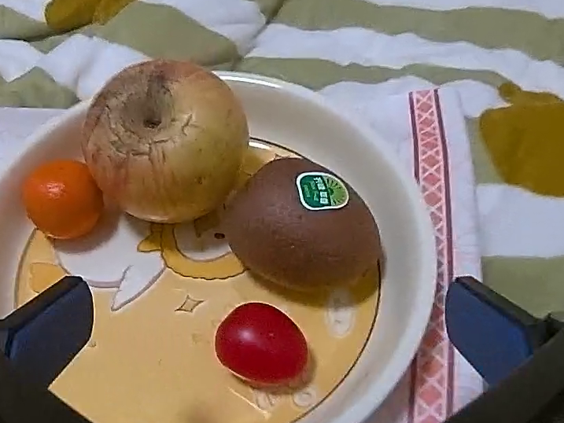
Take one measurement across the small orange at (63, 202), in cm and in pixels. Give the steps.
True size ≈ 3.7 cm
Edge pixels: (42, 164), (82, 235)
Size in the image = sqrt((82 - 42)^2 + (235 - 164)^2) = 81 px
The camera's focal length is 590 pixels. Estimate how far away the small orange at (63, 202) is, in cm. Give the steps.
Depth = focal length * true size / size in the image = 590 * 3.7 / 81 = 27.0 cm
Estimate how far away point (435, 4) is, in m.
0.718
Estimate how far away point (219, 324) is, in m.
0.239
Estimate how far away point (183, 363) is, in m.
0.227
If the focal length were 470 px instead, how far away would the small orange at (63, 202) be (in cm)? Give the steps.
Depth = focal length * true size / size in the image = 470 * 3.7 / 81 = 21.5 cm
